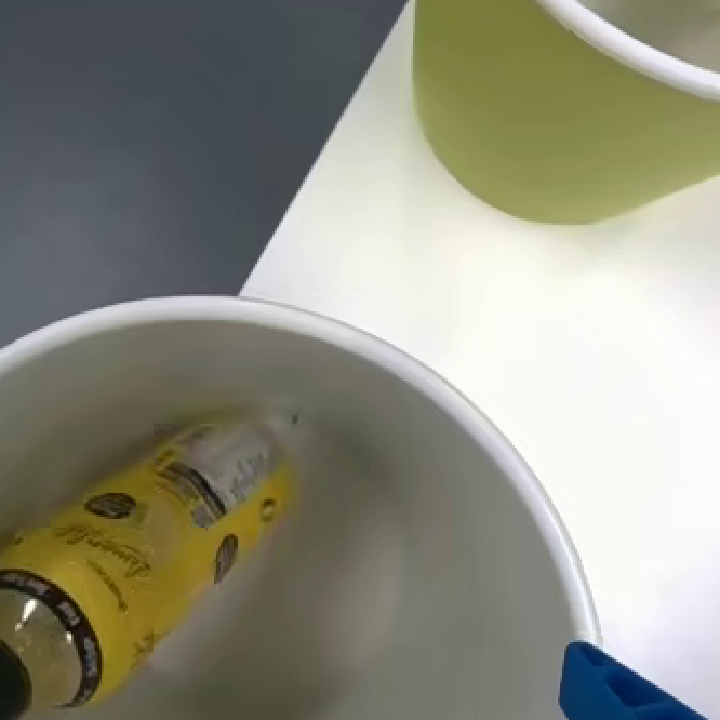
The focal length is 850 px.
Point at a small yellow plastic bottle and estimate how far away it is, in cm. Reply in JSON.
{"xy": [139, 565], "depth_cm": 29.6}
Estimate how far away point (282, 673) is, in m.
0.424
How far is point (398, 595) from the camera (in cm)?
40.8
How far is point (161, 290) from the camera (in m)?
0.451
